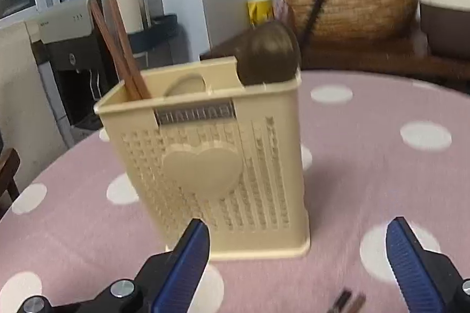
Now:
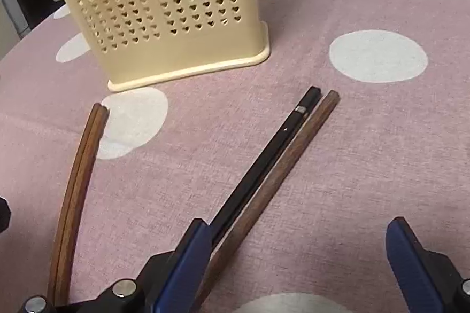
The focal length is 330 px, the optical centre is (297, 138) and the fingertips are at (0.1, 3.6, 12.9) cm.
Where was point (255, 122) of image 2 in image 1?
out of view
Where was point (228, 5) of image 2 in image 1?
[278, 212]
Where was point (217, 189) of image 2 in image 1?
out of view
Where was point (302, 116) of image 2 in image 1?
out of view
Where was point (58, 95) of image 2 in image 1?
[113, 242]
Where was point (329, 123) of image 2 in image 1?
out of view
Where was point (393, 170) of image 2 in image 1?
out of view
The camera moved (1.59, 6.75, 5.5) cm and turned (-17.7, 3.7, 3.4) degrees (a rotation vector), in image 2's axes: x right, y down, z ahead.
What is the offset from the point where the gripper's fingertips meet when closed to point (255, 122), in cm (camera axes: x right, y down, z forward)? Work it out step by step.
Same point in image 1: out of view, so can't triangulate
Depth by eye ≈ 19.0 cm
Right of the camera = (x − centre x) × depth / focal length = (255 − 297) × 19.0 / 330 = -2.4 cm
Down from the camera = (y − centre y) × depth / focal length = (122 − 138) × 19.0 / 330 = -0.9 cm
Offset = (right, down, depth) − fingertips = (-2.4, -0.9, 19.0) − (0.1, 3.6, 12.9) = (-2.5, -4.5, 6.1) cm
Is that point where the fingertips would close? no
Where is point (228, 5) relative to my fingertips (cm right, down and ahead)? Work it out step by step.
Same point in image 1: (278, 212)
Lens distortion: too large to triangulate
Depth by eye ≈ 19.4 cm
Right of the camera ≈ -4.4 cm
Down from the camera ≈ -8.5 cm
Offset = (right, down, depth) − fingertips = (-4.4, -8.5, 19.4) − (0.1, 3.6, 12.9) = (-4.5, -12.1, 6.5) cm
Is that point where the fingertips would close? no
